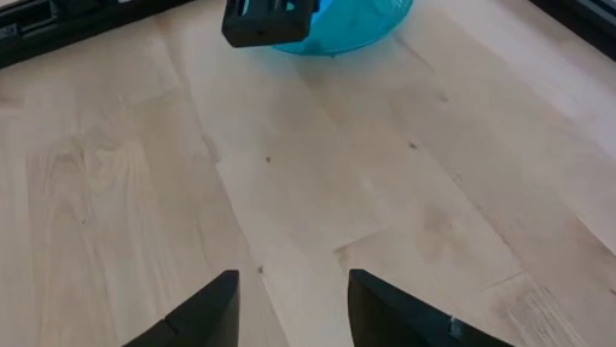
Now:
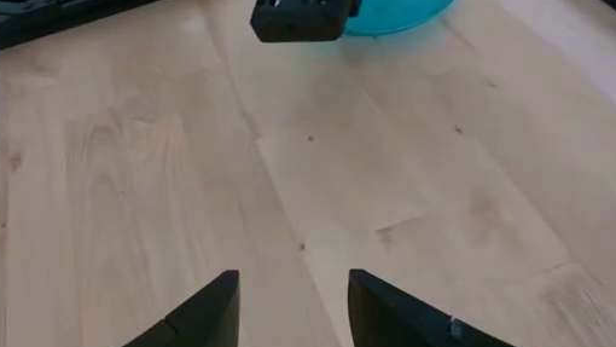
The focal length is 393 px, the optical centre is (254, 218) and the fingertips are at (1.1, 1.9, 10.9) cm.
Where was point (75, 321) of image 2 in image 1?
out of view
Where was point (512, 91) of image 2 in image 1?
[464, 105]
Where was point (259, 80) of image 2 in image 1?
[220, 103]
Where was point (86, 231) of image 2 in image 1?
[47, 262]
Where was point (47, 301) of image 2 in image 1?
[7, 335]
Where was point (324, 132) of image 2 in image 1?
[283, 152]
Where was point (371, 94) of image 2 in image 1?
[329, 113]
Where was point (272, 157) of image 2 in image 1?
[231, 180]
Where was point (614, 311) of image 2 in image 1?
[562, 320]
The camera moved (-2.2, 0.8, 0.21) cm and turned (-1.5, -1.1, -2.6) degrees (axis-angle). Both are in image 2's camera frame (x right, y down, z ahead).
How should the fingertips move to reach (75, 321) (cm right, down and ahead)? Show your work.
Same point in image 1: out of view, so can't triangulate
Estimated depth ~ 23.3 cm
Right of the camera = (x - centre x) * depth / focal length = (75 - 254) * 23.3 / 393 = -10.6 cm
Down from the camera = (y - centre y) * depth / focal length = (321 - 218) * 23.3 / 393 = 6.1 cm
From the fingertips = (right, down, depth) - fingertips = (-10.6, 6.1, 23.3) - (1.1, 1.9, 10.9) = (-11.7, 4.2, 12.4) cm
If I closed now, would that point be between the fingertips? no
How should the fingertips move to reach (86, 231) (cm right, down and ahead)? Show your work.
Same point in image 1: (47, 262)
Lens distortion: small
Without the rotation = (47, 262) rotated by (1.5, 1.1, 2.6) degrees = (55, 242)
Parallax in x = 55 - 86 = -31 px
Pixels from centre = 55 - 254 = -199 px
Depth = (focal length * move right - pixels from centre * move ahead) / parallax = (393 * (-2.2) - (-199) * 0.21) / (-31) = (-864.6 - (-41.79)) / (-31) = -822.81 / (-31) = 26.5 cm
Right of the camera = (x - centre x) * depth / focal length = (86 - 254) * 26.5 / 393 = -11.3 cm
Down from the camera = (y - centre y) * depth / focal length = (231 - 218) * 26.5 / 393 = 0.9 cm
From the fingertips = (right, down, depth) - fingertips = (-11.3, 0.9, 26.5) - (1.1, 1.9, 10.9) = (-12.4, -1.0, 15.6) cm
If I closed now, would that point be between the fingertips? no
